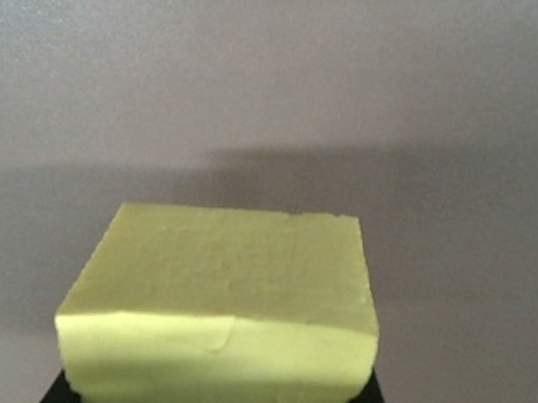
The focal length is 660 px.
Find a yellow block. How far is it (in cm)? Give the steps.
Location: (217, 329)
Edges: (68, 379), (366, 379)
Apparent size = 366 - 68 = 298 px
True size ~ 6.0 cm
Depth = focal length * true size / apparent size = 660 * 6.0 / 298 = 13.3 cm
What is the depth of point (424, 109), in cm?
23.3
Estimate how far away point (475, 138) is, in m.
0.24
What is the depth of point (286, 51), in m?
0.23
